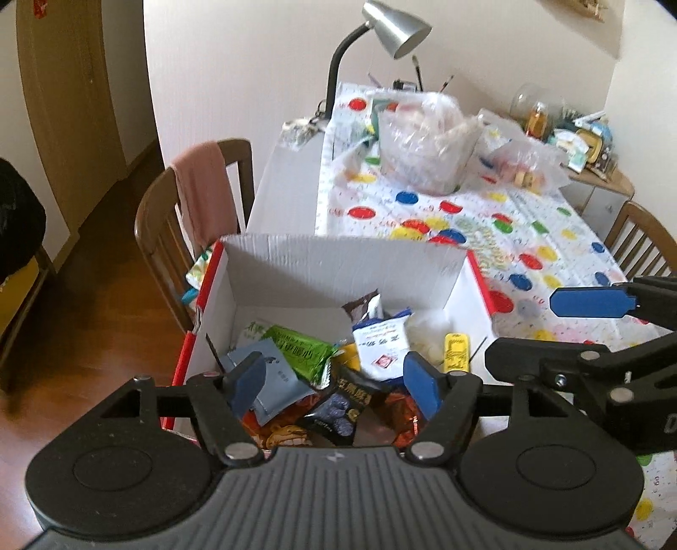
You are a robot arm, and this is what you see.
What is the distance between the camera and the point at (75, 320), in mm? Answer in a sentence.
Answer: Seen from the camera, the point at (75, 320) lies at a depth of 1158 millimetres.
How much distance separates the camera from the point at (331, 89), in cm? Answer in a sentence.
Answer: The camera is separated from the point at (331, 89) by 76.2 centimetres.
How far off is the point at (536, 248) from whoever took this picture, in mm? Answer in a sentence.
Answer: Measured from the camera, the point at (536, 248) is 511 millimetres away.
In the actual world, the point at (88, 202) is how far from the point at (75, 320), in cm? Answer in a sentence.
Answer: In the real scene, the point at (88, 202) and the point at (75, 320) are separated by 97.6 centimetres, point to point.
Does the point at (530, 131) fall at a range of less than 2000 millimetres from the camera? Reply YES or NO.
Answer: YES
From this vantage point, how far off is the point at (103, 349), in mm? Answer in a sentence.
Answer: The distance between the lens and the point at (103, 349) is 1084 millimetres.
